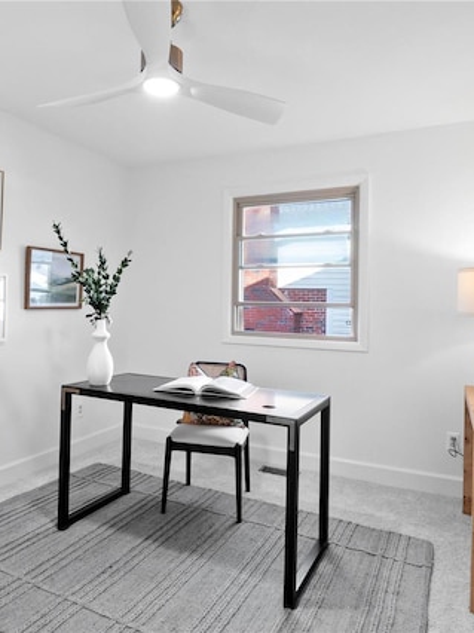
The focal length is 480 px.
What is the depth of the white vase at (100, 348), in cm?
272.5
